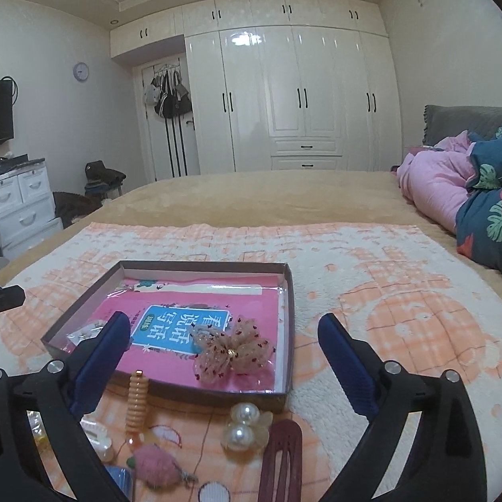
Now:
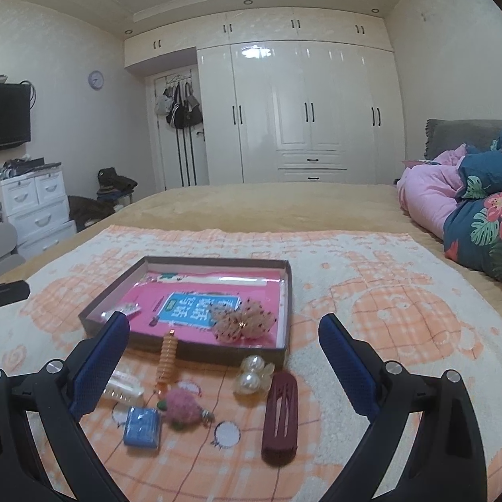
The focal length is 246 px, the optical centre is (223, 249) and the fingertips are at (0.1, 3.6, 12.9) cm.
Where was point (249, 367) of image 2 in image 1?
[240, 418]
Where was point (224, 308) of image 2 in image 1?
[210, 330]
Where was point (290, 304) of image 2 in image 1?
[292, 321]
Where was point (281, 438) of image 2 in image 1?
out of view
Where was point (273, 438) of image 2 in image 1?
out of view
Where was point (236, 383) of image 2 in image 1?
[225, 435]
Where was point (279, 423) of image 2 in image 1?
[279, 484]
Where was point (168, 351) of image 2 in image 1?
[137, 396]
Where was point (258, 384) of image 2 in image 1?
[252, 440]
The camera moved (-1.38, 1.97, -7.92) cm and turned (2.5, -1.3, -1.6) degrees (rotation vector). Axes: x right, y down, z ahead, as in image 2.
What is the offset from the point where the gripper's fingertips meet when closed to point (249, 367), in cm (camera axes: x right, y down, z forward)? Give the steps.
Match in image 1: (240, 418)
Lens distortion: too large to triangulate
Estimated depth ≈ 23.4 cm
Right of the camera ≈ 2.7 cm
Down from the camera ≈ 12.3 cm
Offset = (right, down, depth) - fingertips = (2.7, 12.3, 23.4) - (0.1, 3.6, 12.9) = (2.6, 8.7, 10.5) cm
Between the fingers? no
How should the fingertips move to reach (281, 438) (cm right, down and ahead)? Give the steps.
Match in image 1: out of view, so can't triangulate
Estimated depth ≈ 16.0 cm
Right of the camera ≈ 4.9 cm
Down from the camera ≈ 16.2 cm
Offset = (right, down, depth) - fingertips = (4.9, 16.2, 16.0) - (0.1, 3.6, 12.9) = (4.8, 12.6, 3.1) cm
Between the fingers? no
